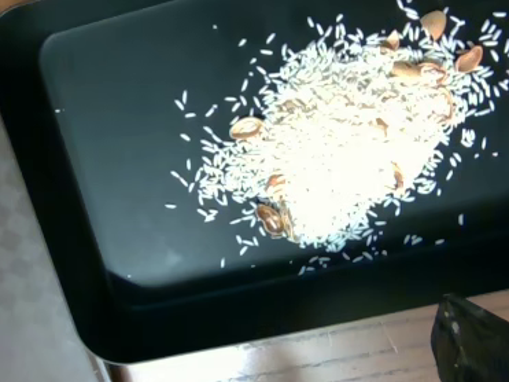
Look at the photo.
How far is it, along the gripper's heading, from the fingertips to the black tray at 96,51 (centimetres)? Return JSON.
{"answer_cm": 17.2}
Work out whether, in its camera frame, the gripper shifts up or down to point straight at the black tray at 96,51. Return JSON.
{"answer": "up"}
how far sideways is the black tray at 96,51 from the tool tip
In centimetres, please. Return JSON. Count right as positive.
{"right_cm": -5.9}
